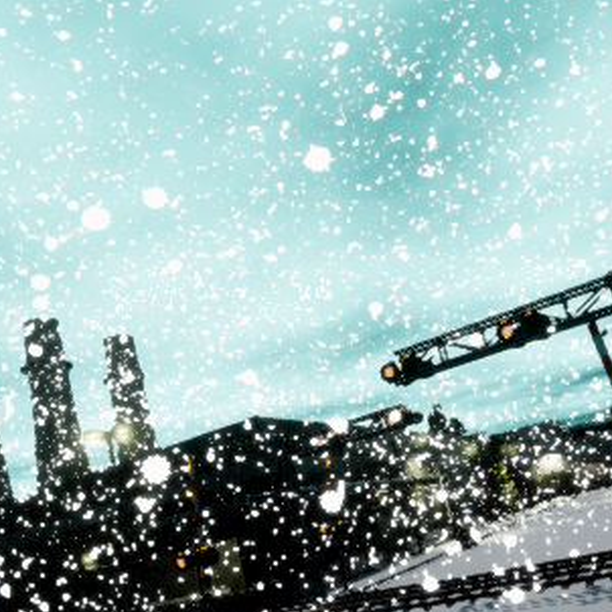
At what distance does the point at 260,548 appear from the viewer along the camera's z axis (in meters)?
33.2

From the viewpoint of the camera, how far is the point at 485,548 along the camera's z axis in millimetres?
46041

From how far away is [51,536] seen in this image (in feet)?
146

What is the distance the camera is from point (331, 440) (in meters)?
33.4

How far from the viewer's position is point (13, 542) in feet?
152

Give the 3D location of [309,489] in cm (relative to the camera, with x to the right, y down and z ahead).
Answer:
(14, 1127, 3790)

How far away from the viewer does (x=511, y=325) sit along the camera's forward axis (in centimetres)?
2093

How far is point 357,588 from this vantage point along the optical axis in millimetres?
33752

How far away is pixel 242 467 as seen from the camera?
38.0m

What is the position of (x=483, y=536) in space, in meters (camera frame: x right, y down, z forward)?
(16.07, 21.19, 56.96)

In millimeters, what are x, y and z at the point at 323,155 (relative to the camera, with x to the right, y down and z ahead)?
(74, -702, 3373)

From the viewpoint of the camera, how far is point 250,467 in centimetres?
3767
